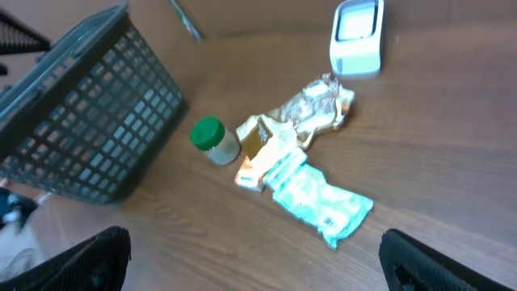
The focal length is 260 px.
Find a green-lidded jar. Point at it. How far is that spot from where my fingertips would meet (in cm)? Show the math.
Where the fingertips would meet: at (255, 240), depth ≈ 9.5 cm
Green-lidded jar: at (212, 138), depth ≈ 47.1 cm
Forward = object depth − fingertip depth = 47.1 − 9.5 = 37.6 cm
Right of the fingertips ≈ -7.8 cm
Down from the fingertips ≈ -4.5 cm
Total distance = √(forward² + right² + down²) = √(37.6² + (-7.8)² + (-4.5)²) = 38.7 cm
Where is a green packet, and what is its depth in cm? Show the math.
Pixel: (329, 207)
Opposite edges: (278, 162), (356, 228)
Span in the image = √((356 − 278)² + (228 − 162)²) = 102 px
Real span ≈ 14.5 cm
Depth = focal length × real span ÷ span in the image = 260 × 14.5 ÷ 102 = 37.0 cm
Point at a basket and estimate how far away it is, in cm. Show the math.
Pixel: (92, 108)
Opposite edges: (23, 183), (156, 58)
Span in the image = √((156 − 23)² + (183 − 58)²) = 183 px
Real span ≈ 35.2 cm
Depth = focal length × real span ÷ span in the image = 260 × 35.2 ÷ 183 = 50.0 cm
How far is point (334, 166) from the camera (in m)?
0.419
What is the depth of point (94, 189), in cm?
55.4
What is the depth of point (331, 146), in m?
0.442
